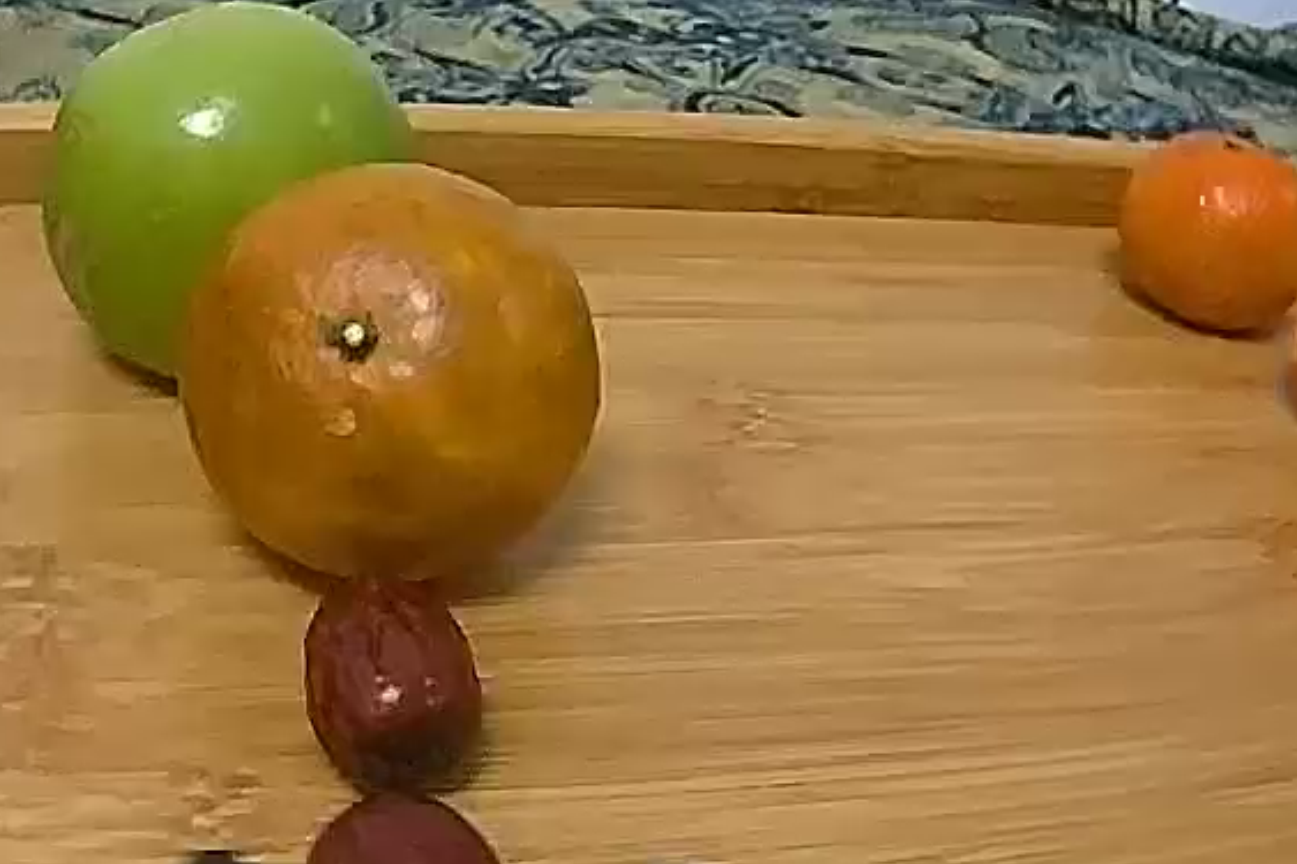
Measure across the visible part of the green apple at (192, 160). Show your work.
Real size ≈ 5.6 cm
Endpoints: (62, 282), (332, 31)
Size in the image = √((332 - 62)² + (282 - 31)²) = 369 px
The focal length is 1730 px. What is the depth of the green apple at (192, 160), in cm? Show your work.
Distance from the camera = focal length × real size / size in the image = 1730 × 5.6 / 369 = 26.3 cm
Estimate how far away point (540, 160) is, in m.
0.329
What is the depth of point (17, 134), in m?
0.309
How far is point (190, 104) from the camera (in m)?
0.243
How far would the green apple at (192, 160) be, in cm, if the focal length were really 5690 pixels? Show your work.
Distance from the camera = focal length × real size / size in the image = 5690 × 5.6 / 369 = 86.4 cm
